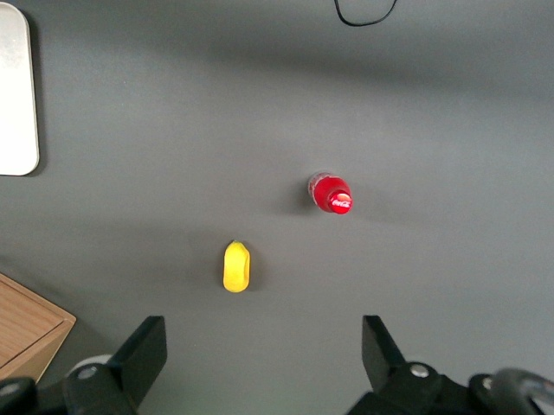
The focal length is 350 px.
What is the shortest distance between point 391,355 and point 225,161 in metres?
0.50

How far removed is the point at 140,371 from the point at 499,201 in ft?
2.21

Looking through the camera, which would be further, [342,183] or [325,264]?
[325,264]

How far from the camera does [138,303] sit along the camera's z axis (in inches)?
24.72

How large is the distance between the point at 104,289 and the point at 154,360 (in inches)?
22.33

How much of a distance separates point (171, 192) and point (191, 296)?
0.20 m

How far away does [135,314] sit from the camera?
2.117ft

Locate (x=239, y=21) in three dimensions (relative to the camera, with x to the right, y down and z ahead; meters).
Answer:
(-0.067, -0.287, 0.537)

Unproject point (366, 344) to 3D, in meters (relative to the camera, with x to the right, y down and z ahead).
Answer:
(0.033, 0.055, 0.136)

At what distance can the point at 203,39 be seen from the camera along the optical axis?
0.54m

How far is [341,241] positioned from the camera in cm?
62.0

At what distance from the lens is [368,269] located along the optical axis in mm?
636

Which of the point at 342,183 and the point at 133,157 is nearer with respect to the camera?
the point at 342,183

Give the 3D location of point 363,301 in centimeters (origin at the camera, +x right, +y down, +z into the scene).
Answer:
(15.4, 18.3, 65.0)

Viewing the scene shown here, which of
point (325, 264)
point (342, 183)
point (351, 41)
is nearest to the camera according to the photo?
point (342, 183)

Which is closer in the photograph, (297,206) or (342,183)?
(342,183)

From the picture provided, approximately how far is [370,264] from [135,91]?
0.50 m

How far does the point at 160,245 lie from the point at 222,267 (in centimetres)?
11.4

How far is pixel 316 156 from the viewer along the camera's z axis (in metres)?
0.59

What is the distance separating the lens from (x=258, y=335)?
65.1 cm

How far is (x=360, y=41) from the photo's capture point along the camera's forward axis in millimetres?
555

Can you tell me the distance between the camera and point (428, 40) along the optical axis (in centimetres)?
56.0

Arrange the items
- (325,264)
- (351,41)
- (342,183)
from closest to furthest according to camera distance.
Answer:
1. (342,183)
2. (351,41)
3. (325,264)
